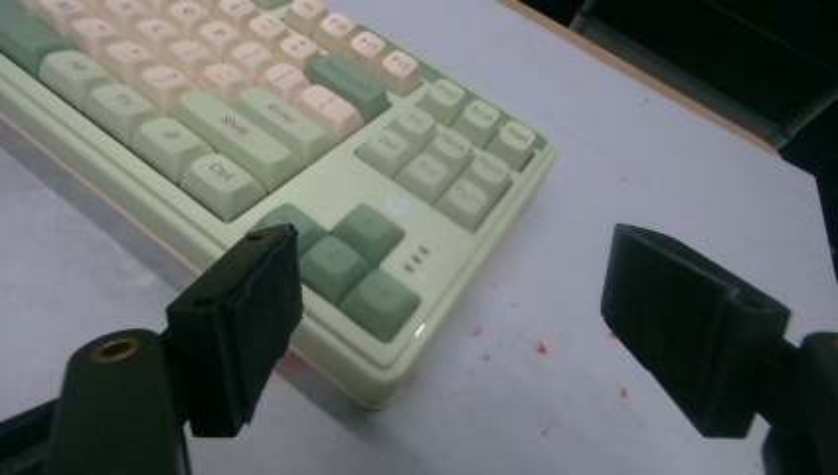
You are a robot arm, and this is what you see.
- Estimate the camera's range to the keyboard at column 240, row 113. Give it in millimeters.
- 167 mm
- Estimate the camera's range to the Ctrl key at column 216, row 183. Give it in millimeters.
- 139 mm
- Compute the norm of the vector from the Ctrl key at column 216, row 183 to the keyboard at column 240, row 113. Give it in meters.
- 0.042 m
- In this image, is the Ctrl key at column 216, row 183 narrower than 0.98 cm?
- Nope
